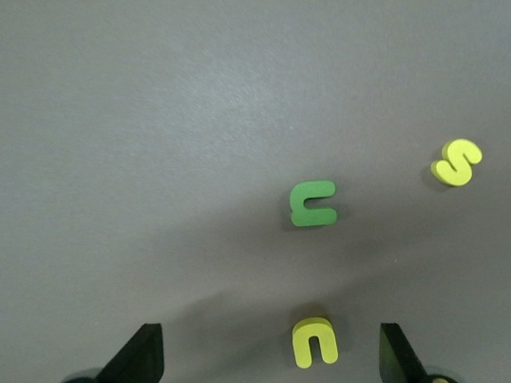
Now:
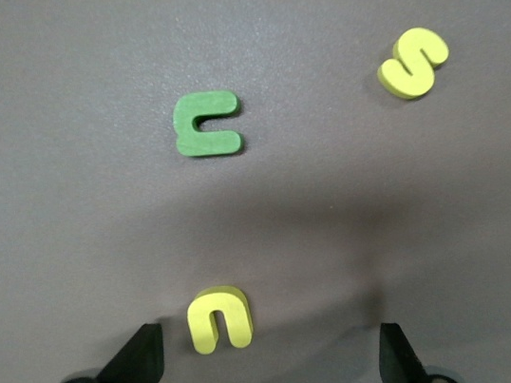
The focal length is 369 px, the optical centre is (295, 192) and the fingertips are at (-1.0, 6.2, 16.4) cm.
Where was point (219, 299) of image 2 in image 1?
[316, 328]
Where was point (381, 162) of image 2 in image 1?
[430, 230]
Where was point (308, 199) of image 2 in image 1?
[377, 256]
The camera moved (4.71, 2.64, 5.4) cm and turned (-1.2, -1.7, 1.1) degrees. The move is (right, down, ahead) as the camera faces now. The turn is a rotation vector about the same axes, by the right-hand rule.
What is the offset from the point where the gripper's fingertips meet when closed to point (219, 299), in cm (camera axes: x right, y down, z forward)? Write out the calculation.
In image 1: (316, 328)
Lens distortion: small
Without the rotation = (316, 328) rotated by (1.2, 1.7, -1.1) degrees = (329, 319)
Shift in x = 329 - 219 = 110 px
Pixels from centre = 329 - 295 = 34 px
Depth = (focal length × move right - pixels from centre × move ahead) / shift = (369 × 4.71 - 34 × 5.4) / 110 = (1737.99 - 183.6) / 110 = 1554.39 / 110 = 14.1 cm
Right of the camera = (x - centre x) × depth / focal length = (219 - 295) × 14.1 / 369 = -2.9 cm
Down from the camera = (y - centre y) × depth / focal length = (299 - 192) × 14.1 / 369 = 4.1 cm
Offset = (right, down, depth) - fingertips = (-2.9, 4.1, 14.1) - (-1.0, 6.2, 16.4) = (-1.9, -2.1, -2.3) cm
Would closing now pinch that exact spot? no
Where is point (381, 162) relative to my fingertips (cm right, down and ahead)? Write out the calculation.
In image 1: (430, 230)
Lens distortion: small
Without the rotation = (430, 230) rotated by (1.2, 1.7, -1.1) degrees = (443, 220)
Shift in x = 443 - 381 = 62 px
Pixels from centre = 443 - 295 = 148 px
Depth = (focal length × move right - pixels from centre × move ahead) / shift = (369 × 4.71 - 148 × 5.4) / 62 = (1737.99 - 799.2) / 62 = 938.79 / 62 = 15.1 cm
Right of the camera = (x - centre x) × depth / focal length = (381 - 295) × 15.1 / 369 = 3.5 cm
Down from the camera = (y - centre y) × depth / focal length = (162 - 192) × 15.1 / 369 = -1.2 cm
Offset = (right, down, depth) - fingertips = (3.5, -1.2, 15.1) - (-1.0, 6.2, 16.4) = (4.5, -7.4, -1.3) cm
Would closing now pinch that exact spot? no
